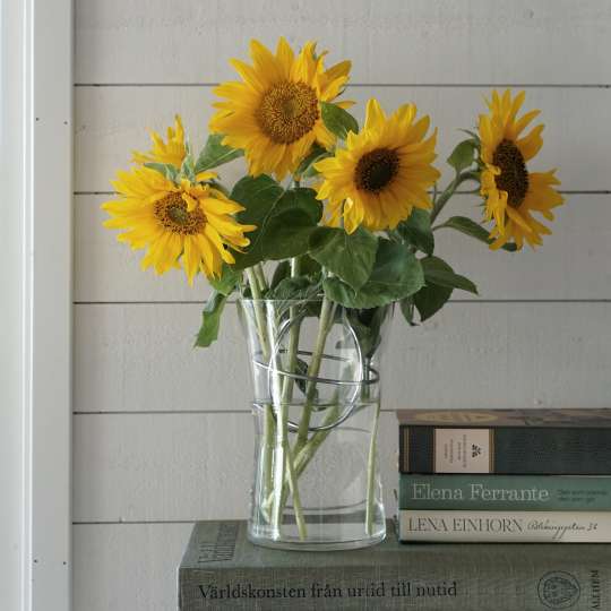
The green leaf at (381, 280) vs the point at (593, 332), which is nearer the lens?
The green leaf at (381, 280).

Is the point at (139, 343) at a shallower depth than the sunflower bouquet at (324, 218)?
No.

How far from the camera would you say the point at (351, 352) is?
4.2 ft.

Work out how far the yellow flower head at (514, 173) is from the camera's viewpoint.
4.1 ft.

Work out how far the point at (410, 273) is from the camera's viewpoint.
3.9 ft.

